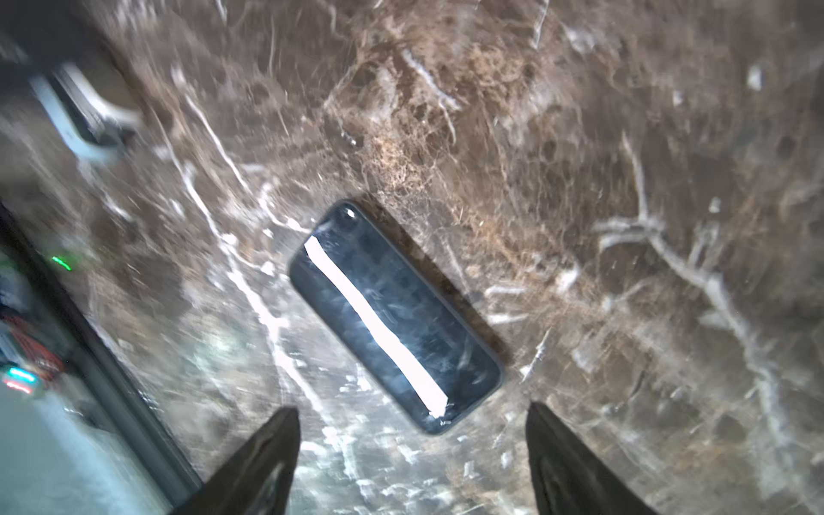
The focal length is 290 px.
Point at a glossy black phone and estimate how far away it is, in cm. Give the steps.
Position in the image: (407, 335)
Edge pixels: (312, 231), (473, 408)
Size in pixels = sqrt((473 - 312)^2 + (408 - 231)^2) = 239 px
Physical size ≈ 14.9 cm
Distance = focal length * physical size / size in pixels = 290 * 14.9 / 239 = 18.1 cm
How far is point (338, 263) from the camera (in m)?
0.192
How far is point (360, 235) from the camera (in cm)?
18.6
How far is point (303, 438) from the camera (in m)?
0.229
